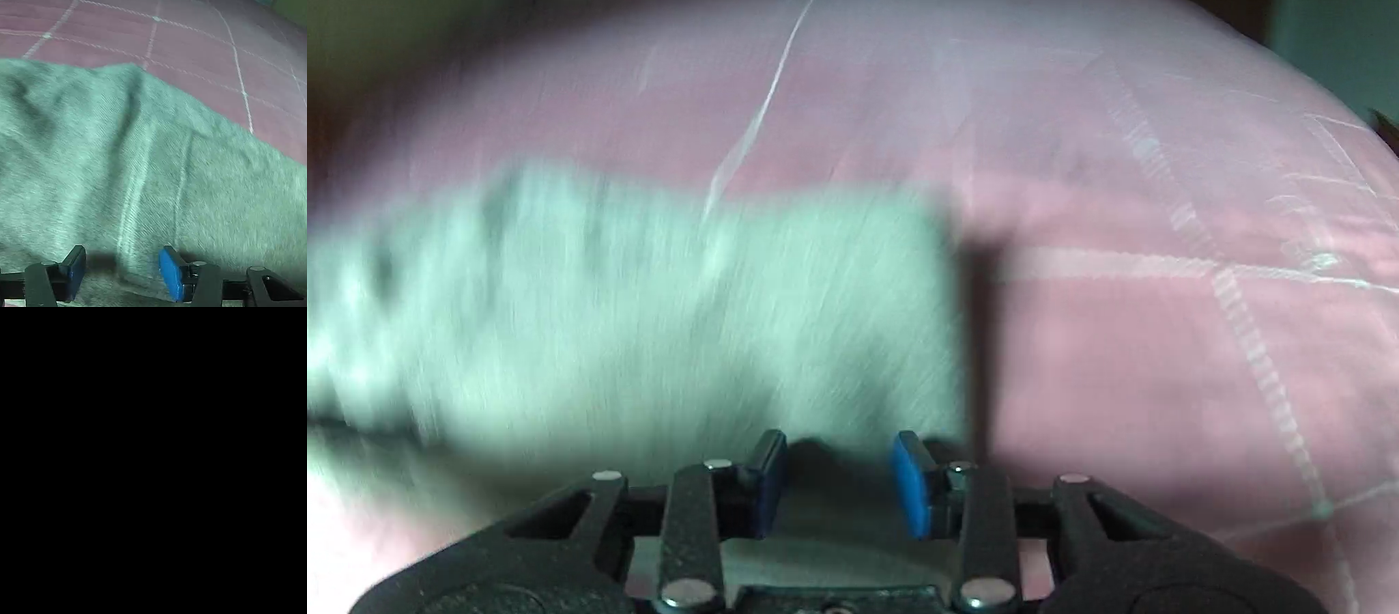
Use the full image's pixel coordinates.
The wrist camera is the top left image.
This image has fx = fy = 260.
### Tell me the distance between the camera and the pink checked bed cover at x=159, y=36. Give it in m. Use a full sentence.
From the lens, the pink checked bed cover at x=159, y=36 is about 0.407 m away.

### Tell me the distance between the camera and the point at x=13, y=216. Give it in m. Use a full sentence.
From the lens, the point at x=13, y=216 is about 0.152 m away.

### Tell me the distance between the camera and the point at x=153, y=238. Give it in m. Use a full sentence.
From the lens, the point at x=153, y=238 is about 0.170 m away.

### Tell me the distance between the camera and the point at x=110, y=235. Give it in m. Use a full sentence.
From the lens, the point at x=110, y=235 is about 0.163 m away.

